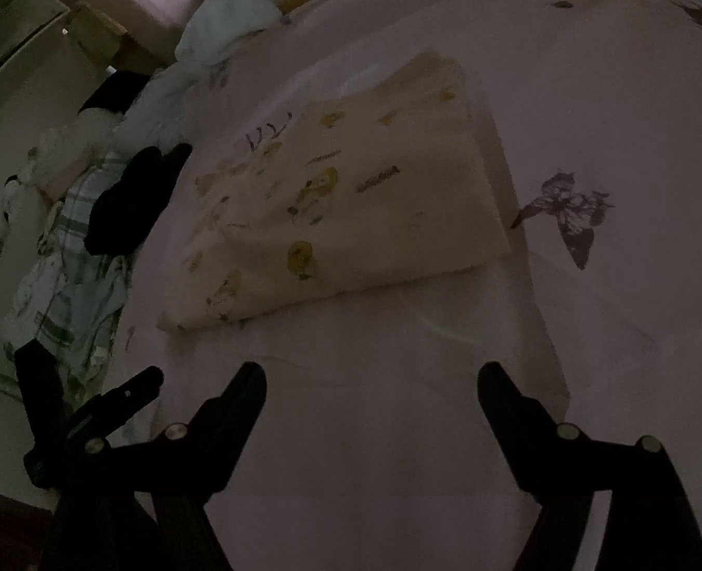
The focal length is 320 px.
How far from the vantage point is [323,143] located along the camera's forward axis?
274 mm

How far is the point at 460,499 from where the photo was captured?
107 millimetres

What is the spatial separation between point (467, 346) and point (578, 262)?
0.213 ft

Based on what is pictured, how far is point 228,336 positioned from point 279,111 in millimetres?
331

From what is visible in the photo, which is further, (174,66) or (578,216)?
(174,66)

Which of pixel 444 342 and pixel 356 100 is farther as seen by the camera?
pixel 356 100

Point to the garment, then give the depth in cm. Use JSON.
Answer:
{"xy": [343, 203], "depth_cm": 20.8}

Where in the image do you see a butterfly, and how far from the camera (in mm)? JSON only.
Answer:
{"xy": [566, 213], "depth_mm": 129}

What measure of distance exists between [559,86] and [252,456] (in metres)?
0.32

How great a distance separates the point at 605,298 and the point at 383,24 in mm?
457

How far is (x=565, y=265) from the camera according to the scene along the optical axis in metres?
0.12

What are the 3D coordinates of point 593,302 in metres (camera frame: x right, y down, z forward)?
(0.102, 0.007, 0.108)

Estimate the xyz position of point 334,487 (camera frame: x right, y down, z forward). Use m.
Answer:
(-0.010, 0.103, 0.141)

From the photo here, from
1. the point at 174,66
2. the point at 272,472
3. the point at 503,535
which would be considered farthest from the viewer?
the point at 174,66

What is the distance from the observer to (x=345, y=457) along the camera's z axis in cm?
14.5

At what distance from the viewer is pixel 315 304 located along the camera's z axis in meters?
0.20

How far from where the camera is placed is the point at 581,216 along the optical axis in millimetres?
124

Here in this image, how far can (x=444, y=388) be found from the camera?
5.30 inches

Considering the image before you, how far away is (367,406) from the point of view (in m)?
0.15
